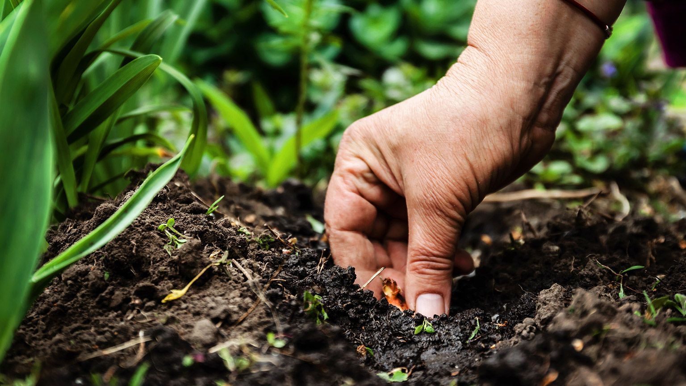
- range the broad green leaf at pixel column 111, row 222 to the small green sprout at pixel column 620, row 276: 0.243 m
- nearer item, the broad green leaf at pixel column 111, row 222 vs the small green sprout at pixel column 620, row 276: The broad green leaf
